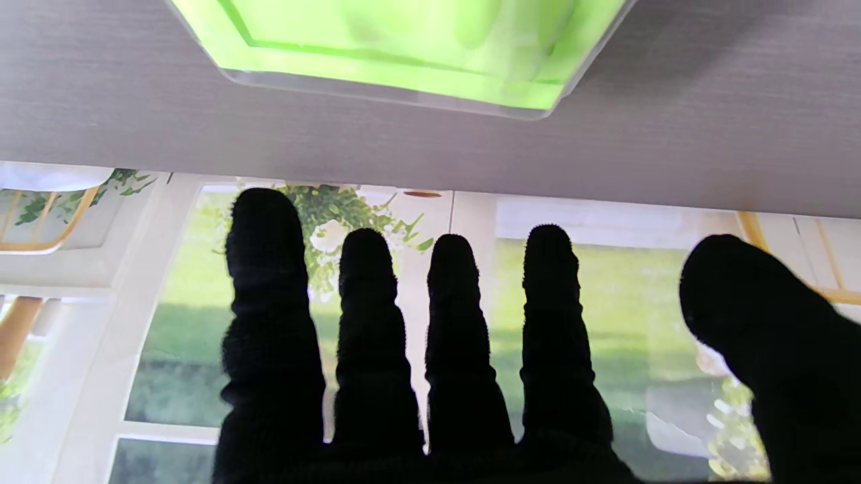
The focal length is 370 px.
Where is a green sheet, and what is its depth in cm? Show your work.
Position in the image: (492, 51)
Opposite edges: (209, 54), (589, 54)
Size in pixels = 589 - 209 = 380 px
Actual size ≈ 12.3 cm
Distance from the camera = focal length × actual size / size in pixels = 370 × 12.3 / 380 = 12.0 cm
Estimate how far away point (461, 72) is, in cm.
12.3
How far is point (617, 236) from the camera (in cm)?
30.3
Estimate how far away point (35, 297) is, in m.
0.38
